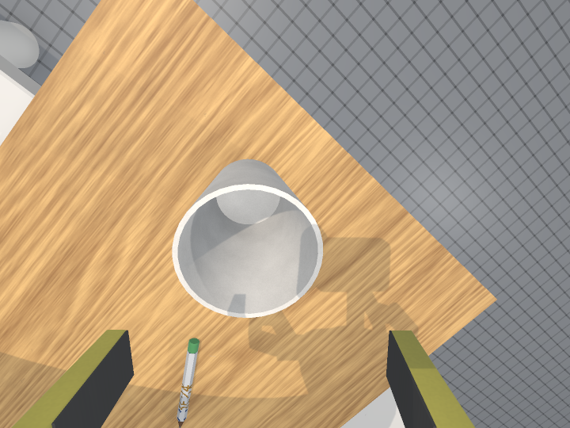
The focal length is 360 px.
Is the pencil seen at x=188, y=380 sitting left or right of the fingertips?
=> Left for the pencil seen at x=188, y=380.
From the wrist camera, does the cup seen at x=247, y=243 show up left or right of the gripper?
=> left
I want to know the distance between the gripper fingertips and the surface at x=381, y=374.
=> That's about 34.8 centimeters.
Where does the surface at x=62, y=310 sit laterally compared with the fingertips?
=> Roughly 20.1 centimeters to the left for the surface at x=62, y=310.
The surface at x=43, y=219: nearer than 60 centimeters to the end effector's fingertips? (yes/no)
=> yes
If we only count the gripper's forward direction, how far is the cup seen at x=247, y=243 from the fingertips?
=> Around 18.3 centimeters forward.
